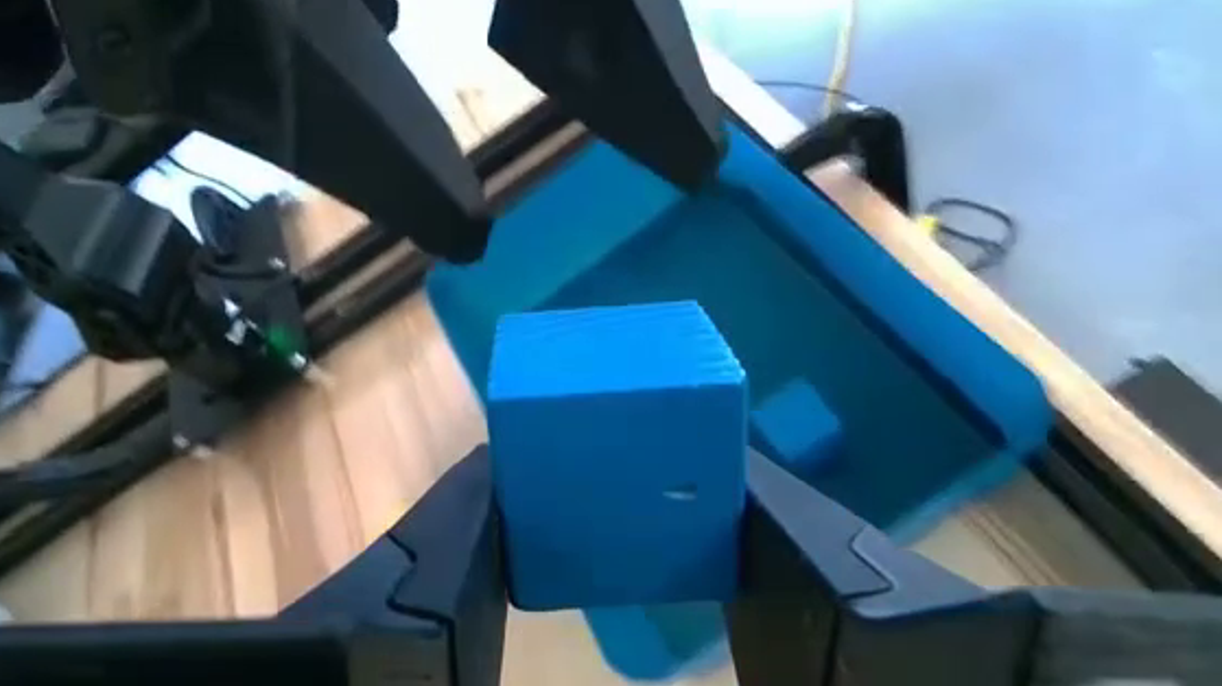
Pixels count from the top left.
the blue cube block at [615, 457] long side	4.1cm
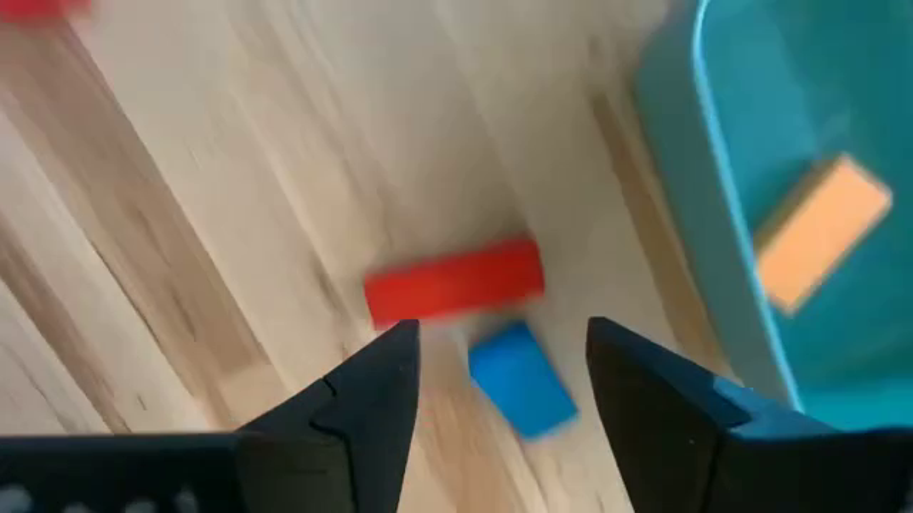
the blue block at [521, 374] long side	5.8cm
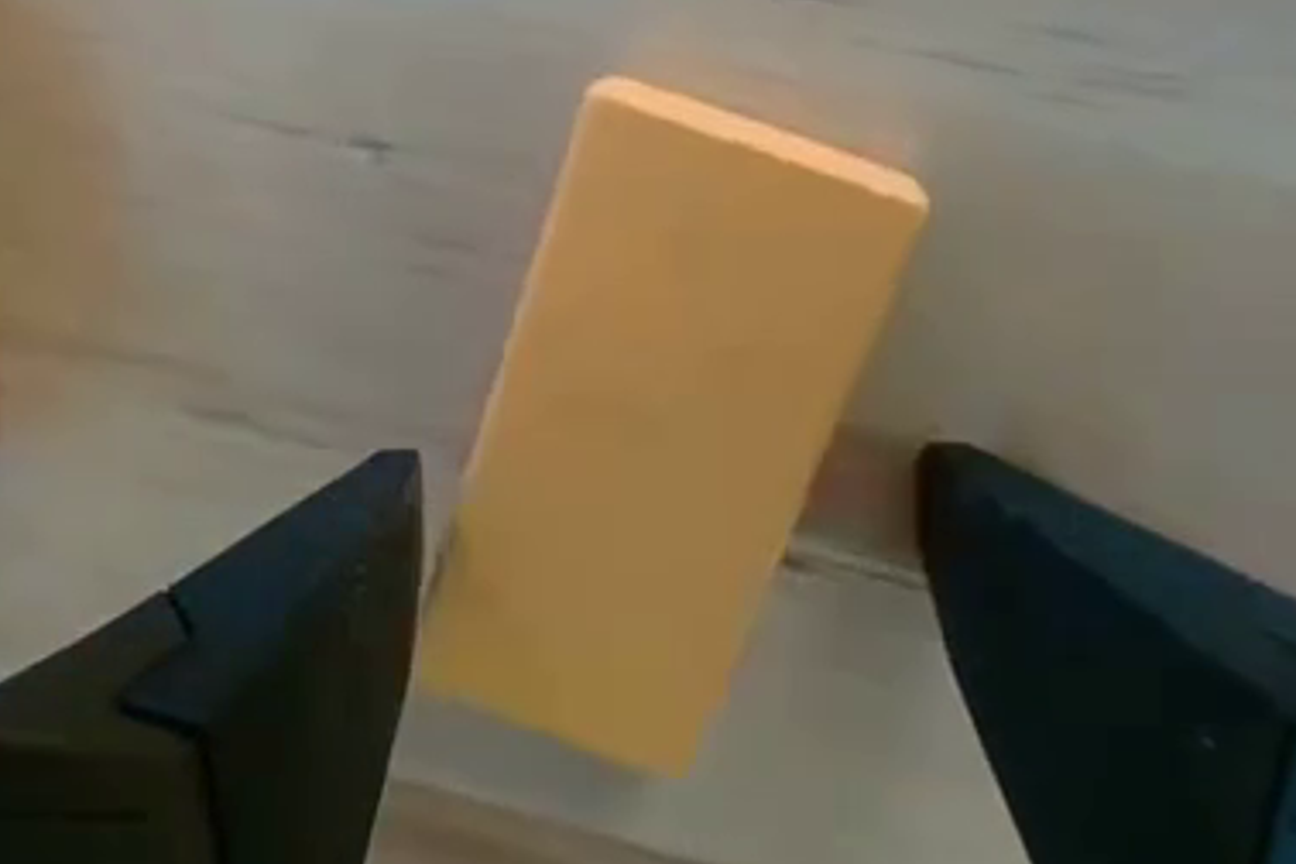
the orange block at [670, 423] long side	6.0cm
